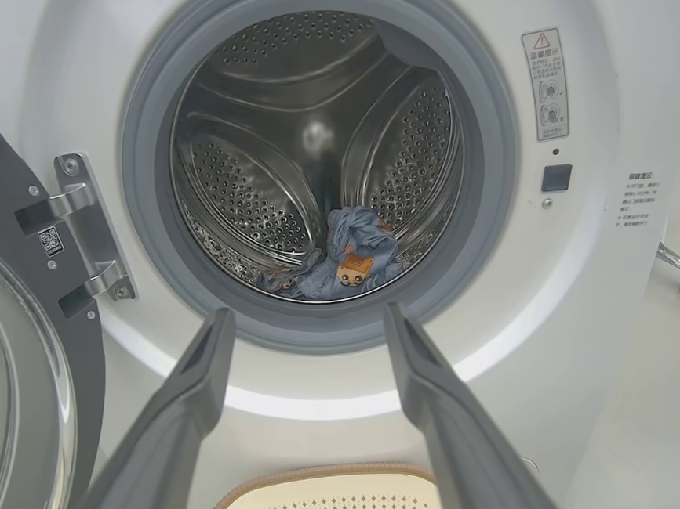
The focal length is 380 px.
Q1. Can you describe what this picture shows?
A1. Two grey gripper fingers point toward an open front-loading washing machine with a bluish-grey piece of fabric inside, and part of a cream perforated container is visible below.

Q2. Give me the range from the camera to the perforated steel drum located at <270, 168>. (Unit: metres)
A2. about 0.657 m

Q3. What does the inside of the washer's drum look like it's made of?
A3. It looks like shiny metal, probably stainless steel.

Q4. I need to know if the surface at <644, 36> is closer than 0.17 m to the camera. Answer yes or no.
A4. no

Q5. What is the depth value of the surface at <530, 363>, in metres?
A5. about 0.391 m

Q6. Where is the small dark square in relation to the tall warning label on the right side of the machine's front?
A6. The small dark square is below the warning label.

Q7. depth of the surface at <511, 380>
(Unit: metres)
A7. about 0.399 m

